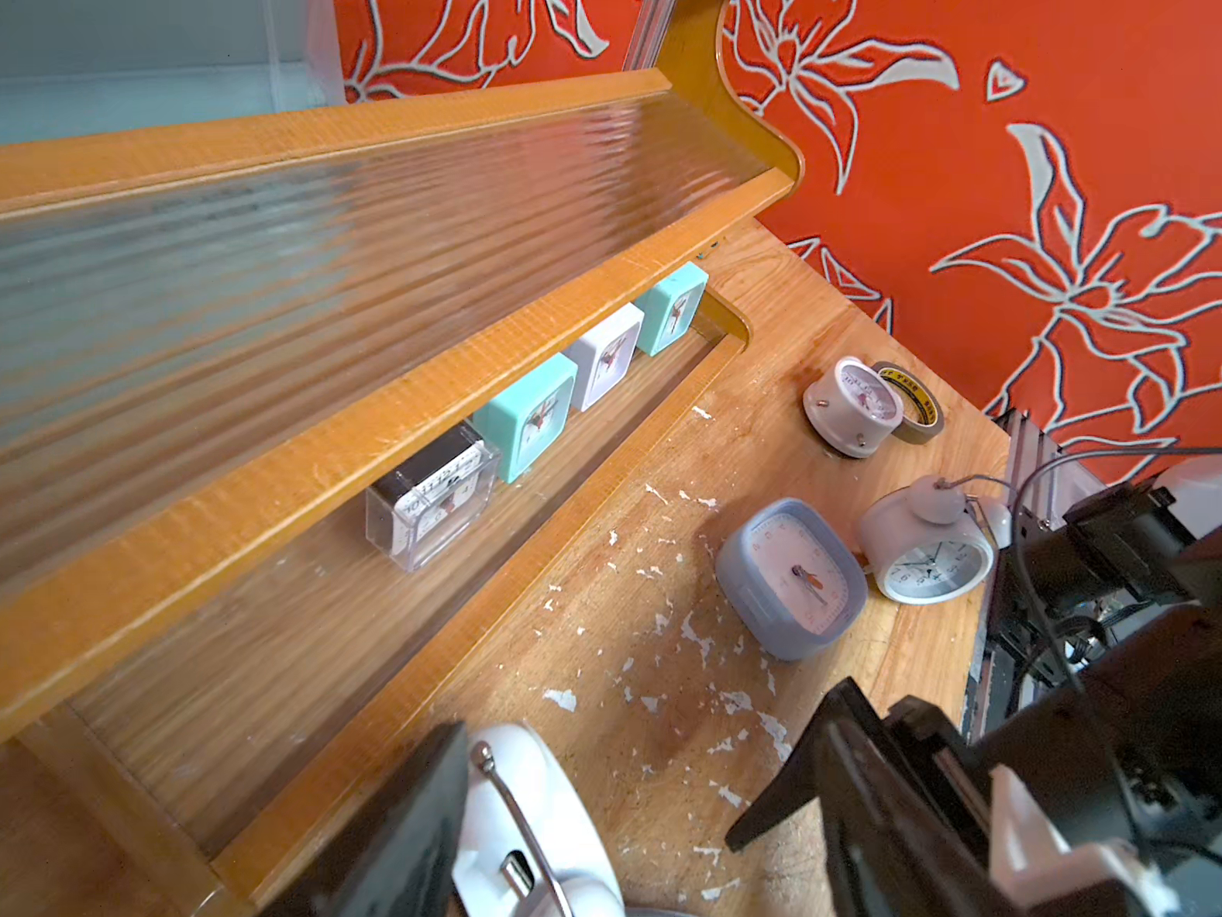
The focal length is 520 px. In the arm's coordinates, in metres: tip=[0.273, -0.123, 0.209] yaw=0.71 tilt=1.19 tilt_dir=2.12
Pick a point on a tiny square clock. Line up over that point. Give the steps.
Tiny square clock: pixel (522, 421)
Where the gripper would land: (513, 821)
Gap right in the image ≈ -0.019 m
Gap up in the image ≈ 0.170 m
Image right, in the arm's axes = (cos(yaw), sin(yaw)) = (cos(0.71), sin(0.71)) = (0.758, 0.652)
Image up, in the arm's axes = (-sin(yaw), cos(yaw)) = (-0.652, 0.758)
Move = gap right × image right + gap up × image up = -0.019 × (0.758, 0.652) + 0.170 × (-0.652, 0.758) = (-0.125, 0.116) m
New position = tip + move = (0.273, -0.123) + (-0.125, 0.116) = (0.148, -0.007) m
Distance to move = √((-0.125)² + 0.116²) = 0.171 m
Lined up before the move (within 0.02 m)? 0.171 ≥ 0.02, so no
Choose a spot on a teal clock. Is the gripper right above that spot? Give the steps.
Teal clock: pixel (672, 301)
Where the gripper would land: (513, 821)
Gap right in the image ≈ 0.077 m
Gap up in the image ≈ 0.319 m
Image right, in the arm's axes = (cos(yaw), sin(yaw)) = (cos(0.71), sin(0.71)) = (0.758, 0.652)
Image up, in the arm's axes = (-sin(yaw), cos(yaw)) = (-0.652, 0.758)
Move = gap right × image right + gap up × image up = 0.077 × (0.758, 0.652) + 0.319 × (-0.652, 0.758) = (-0.150, 0.292) m
New position = tip + move = (0.273, -0.123) + (-0.150, 0.292) = (0.123, 0.169) m
Distance to move = √((-0.150)² + 0.292²) = 0.328 m
Lined up (within 0.02 m)? 0.328 ≥ 0.02, so no
